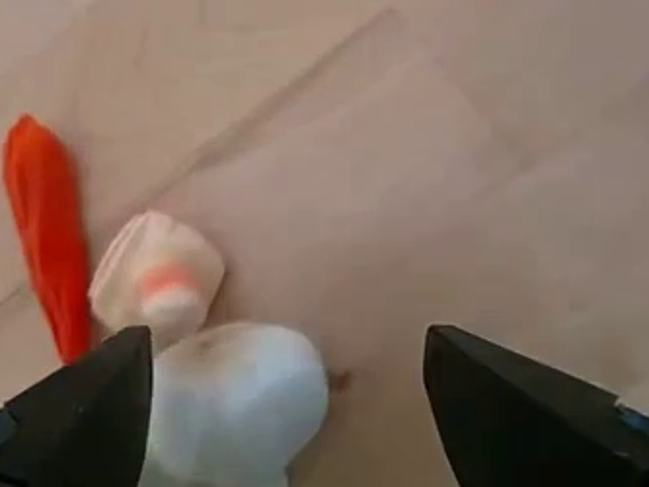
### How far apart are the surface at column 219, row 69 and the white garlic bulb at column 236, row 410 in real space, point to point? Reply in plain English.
The distance separating the surface at column 219, row 69 and the white garlic bulb at column 236, row 410 is roughly 7.6 cm.

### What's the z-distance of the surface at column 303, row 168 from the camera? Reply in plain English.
The z-distance from the camera to the surface at column 303, row 168 is 14.1 cm.

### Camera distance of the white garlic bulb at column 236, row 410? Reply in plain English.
In this image, the depth of the white garlic bulb at column 236, row 410 is roughly 12.1 cm.

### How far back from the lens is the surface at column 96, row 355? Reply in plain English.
By my estimate, the surface at column 96, row 355 is 8.9 cm from the camera.

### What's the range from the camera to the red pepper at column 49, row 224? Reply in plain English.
Measured from the camera, the red pepper at column 49, row 224 is 13.6 cm away.

